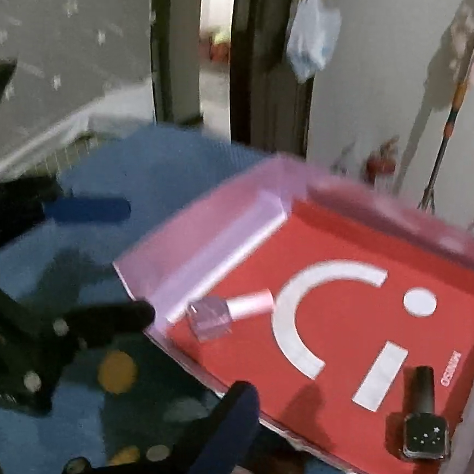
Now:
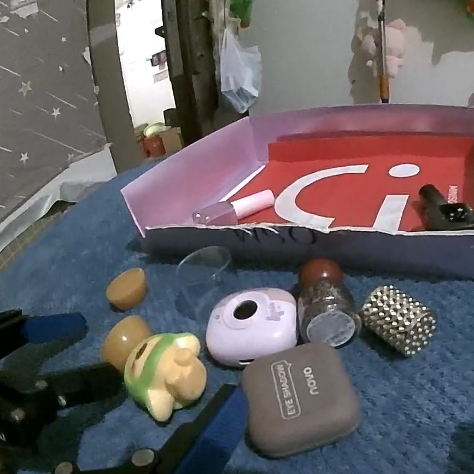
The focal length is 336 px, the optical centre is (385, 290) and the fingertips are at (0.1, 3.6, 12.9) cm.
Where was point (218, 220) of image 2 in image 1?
[209, 336]
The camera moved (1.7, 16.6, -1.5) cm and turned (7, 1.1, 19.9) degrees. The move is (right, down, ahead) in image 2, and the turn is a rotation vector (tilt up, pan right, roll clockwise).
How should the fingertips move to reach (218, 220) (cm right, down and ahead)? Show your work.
Same point in image 1: (209, 336)
Lens distortion: too large to triangulate
Depth by eye: about 25.2 cm
Right of the camera: about -14.0 cm
Down from the camera: about -5.9 cm
Offset = (right, down, depth) - fingertips = (-14.0, -5.9, 25.2) - (0.1, 3.6, 12.9) = (-14.1, -9.5, 12.3) cm
Between the fingers? no
